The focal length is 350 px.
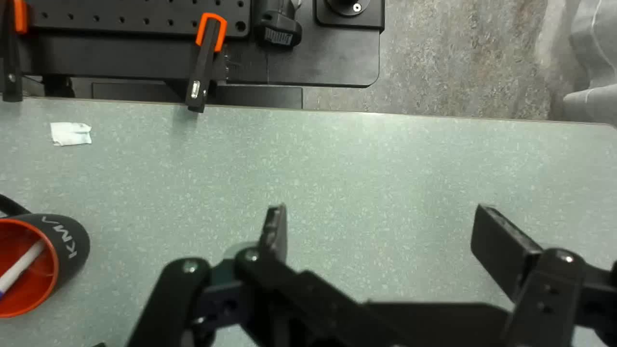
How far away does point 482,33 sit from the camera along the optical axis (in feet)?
4.39

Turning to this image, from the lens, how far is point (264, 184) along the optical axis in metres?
0.43

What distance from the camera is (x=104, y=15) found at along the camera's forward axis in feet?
1.29

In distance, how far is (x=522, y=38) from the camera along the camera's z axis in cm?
135.9

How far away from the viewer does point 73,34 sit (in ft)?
1.31

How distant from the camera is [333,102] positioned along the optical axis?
4.130ft

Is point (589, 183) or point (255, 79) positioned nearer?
point (255, 79)

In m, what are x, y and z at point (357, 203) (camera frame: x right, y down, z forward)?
(0.059, 0.036, 0.450)

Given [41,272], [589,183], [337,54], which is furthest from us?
[589,183]

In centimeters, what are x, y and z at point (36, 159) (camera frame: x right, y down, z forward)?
(-30.5, -1.8, 39.4)

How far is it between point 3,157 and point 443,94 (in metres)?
1.28

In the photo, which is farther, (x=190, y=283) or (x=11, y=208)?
(x=11, y=208)

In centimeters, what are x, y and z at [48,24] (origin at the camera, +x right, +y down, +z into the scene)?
(-28.6, -16.4, 38.6)

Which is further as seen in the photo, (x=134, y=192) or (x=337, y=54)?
(x=337, y=54)

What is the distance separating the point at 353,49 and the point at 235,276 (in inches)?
16.27

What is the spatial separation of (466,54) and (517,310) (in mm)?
1446

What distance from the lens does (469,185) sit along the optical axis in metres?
0.47

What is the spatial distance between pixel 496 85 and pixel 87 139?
138.4 cm

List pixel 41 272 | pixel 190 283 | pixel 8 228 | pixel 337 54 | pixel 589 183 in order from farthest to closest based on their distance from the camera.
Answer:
1. pixel 589 183
2. pixel 337 54
3. pixel 41 272
4. pixel 8 228
5. pixel 190 283

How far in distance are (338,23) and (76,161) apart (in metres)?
0.35

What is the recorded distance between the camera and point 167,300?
0.09m

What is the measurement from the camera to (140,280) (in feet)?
1.36

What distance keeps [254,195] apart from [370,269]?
17.6 centimetres
